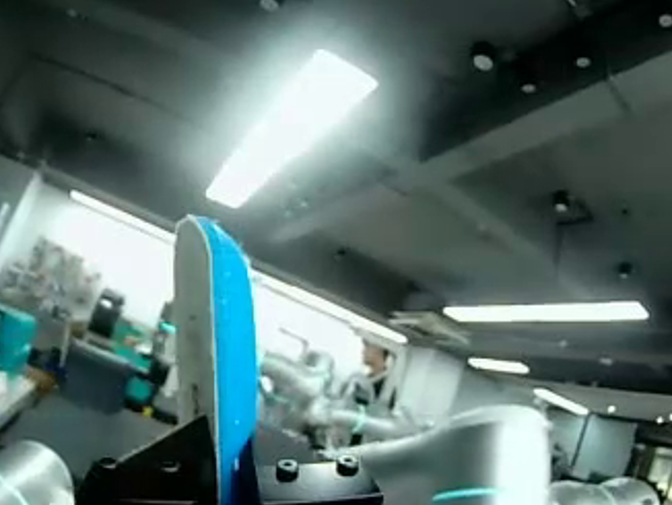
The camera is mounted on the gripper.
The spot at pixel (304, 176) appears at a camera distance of 4.820 m.
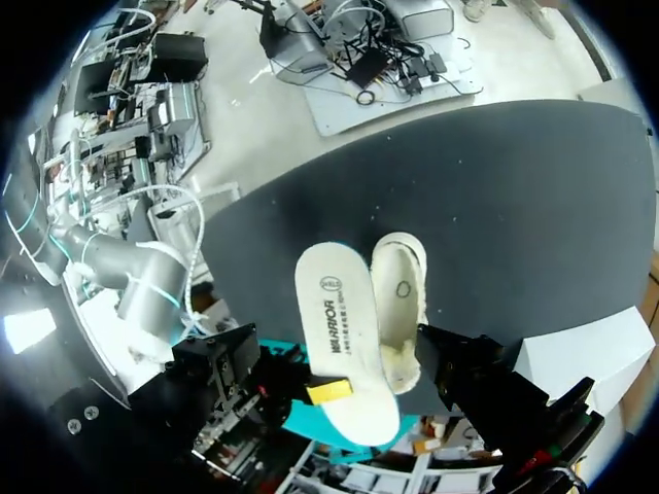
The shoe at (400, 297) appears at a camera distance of 0.332 m.
